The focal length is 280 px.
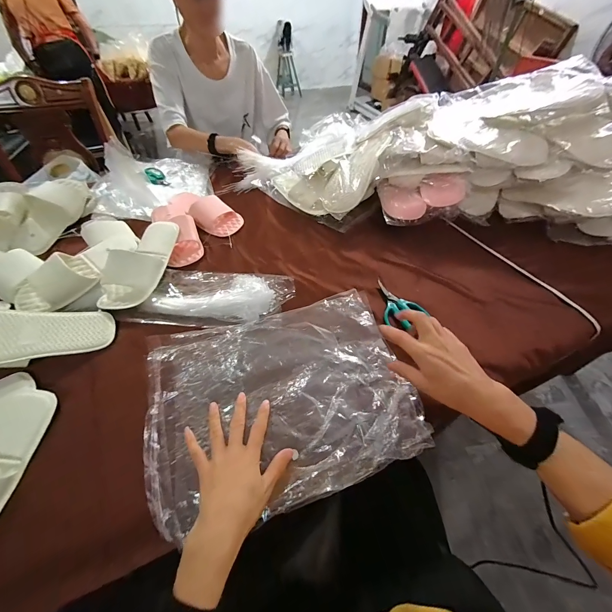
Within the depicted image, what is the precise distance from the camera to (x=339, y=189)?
2.303 ft

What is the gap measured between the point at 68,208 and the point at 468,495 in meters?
1.439

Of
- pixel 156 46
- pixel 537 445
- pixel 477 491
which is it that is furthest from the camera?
pixel 477 491

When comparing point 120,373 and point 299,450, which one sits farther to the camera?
point 120,373

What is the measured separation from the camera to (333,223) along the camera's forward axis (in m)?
0.739

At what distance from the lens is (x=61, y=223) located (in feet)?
2.415

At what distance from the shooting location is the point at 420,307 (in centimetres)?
54.1

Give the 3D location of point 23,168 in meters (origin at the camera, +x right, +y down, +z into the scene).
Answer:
(-1.540, -0.748, 1.546)

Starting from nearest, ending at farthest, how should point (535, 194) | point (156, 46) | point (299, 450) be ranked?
point (299, 450)
point (535, 194)
point (156, 46)

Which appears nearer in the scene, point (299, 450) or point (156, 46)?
point (299, 450)

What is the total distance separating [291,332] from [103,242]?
0.455 m

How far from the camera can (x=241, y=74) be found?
99.3cm

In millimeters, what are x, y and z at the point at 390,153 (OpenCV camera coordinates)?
(206, -373, 697)

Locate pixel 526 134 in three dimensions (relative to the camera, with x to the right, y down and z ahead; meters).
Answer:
(0.542, -0.422, 0.699)

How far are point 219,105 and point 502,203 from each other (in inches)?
38.81

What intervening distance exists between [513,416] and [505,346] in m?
0.221

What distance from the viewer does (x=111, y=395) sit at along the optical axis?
462 mm

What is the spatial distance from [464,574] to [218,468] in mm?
425

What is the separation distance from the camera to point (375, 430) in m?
0.395

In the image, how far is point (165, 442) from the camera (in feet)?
1.291

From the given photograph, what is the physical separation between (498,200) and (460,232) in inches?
6.92

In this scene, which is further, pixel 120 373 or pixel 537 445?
pixel 120 373

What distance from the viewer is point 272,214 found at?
0.770 metres
